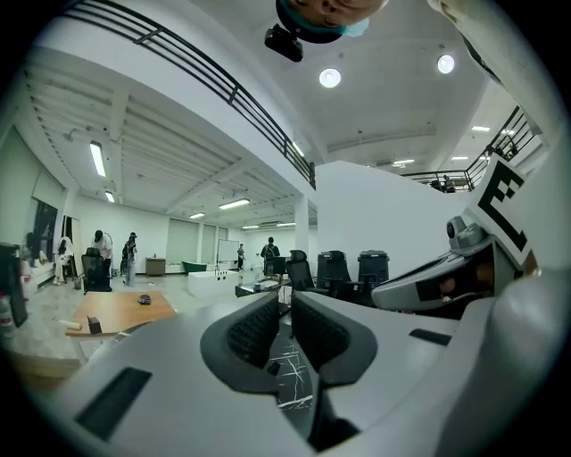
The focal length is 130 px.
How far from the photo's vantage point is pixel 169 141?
110.7 centimetres
